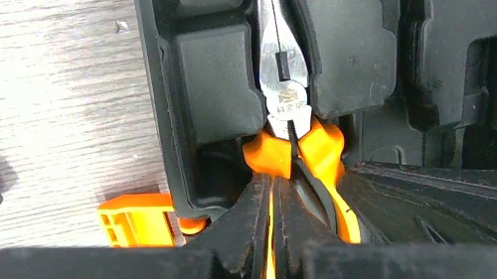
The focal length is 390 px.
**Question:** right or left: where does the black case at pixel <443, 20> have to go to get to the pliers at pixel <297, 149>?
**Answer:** Left.

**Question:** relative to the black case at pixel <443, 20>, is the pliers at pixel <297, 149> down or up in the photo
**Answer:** Down.

